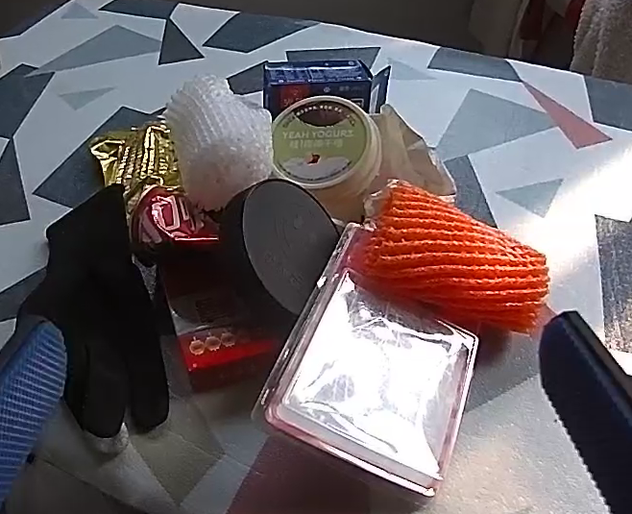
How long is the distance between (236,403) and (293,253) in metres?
0.10

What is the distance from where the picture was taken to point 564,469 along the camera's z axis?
297 millimetres

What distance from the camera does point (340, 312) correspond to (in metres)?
0.33

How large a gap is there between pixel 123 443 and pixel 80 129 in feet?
1.09

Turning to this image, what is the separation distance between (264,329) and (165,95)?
0.33m

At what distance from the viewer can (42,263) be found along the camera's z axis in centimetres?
40.1

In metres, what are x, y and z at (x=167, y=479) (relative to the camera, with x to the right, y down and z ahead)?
(-0.078, 0.123, 0.297)

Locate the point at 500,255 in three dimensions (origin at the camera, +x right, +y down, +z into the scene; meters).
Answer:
(0.113, 0.001, 0.351)

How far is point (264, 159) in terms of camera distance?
1.261 feet

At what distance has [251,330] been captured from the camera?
1.113ft

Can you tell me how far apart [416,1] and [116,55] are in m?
0.94

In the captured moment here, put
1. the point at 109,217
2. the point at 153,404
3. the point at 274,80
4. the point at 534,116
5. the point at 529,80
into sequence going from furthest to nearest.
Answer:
the point at 529,80
the point at 534,116
the point at 274,80
the point at 109,217
the point at 153,404

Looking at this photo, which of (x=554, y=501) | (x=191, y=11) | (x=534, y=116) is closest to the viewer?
(x=554, y=501)

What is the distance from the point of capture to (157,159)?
0.45 m

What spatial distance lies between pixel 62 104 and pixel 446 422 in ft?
1.56

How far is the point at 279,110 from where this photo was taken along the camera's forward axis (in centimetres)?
44.6

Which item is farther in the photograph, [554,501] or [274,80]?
[274,80]

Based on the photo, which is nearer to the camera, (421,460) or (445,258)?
(421,460)

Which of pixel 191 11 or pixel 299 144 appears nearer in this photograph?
pixel 299 144

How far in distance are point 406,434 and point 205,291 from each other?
0.15 m

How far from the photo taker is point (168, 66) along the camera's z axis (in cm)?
61.0

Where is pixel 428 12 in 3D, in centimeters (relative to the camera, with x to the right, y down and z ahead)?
(28.6, -60.3, 136.4)

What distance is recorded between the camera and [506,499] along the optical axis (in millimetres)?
287
